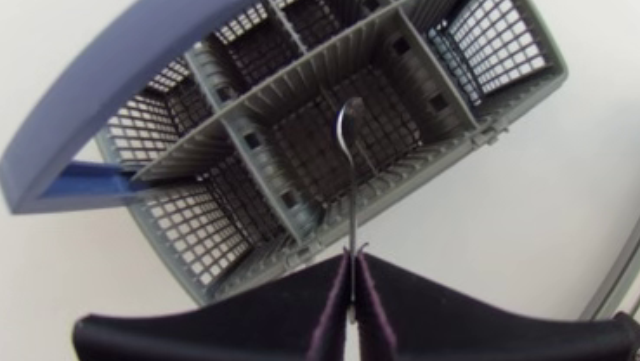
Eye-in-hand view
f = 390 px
Compute the depth of the spot at column 148, row 26 in camera coordinates. Report lengths in inches.
approximately 3.0 inches

Compute the depth of the spot at column 559, row 219 in camera coordinates. Report lengths in inches.
approximately 11.2 inches

Compute the depth of the spot at column 129, row 72 in camera coordinates. Report lengths in inches.
approximately 3.1 inches

Compute the depth of the spot at column 483, row 226 in camera coordinates. Report lengths in inches.
approximately 11.3 inches

Compute the depth of the spot at column 75, row 144 in camera coordinates. Report lengths in inches.
approximately 3.4 inches

Compute the depth of the spot at column 111, row 101 in camera coordinates. Report lengths in inches.
approximately 3.2 inches

What is the distance between the camera and the spot at column 97, row 283, in inches?
approximately 12.2 inches

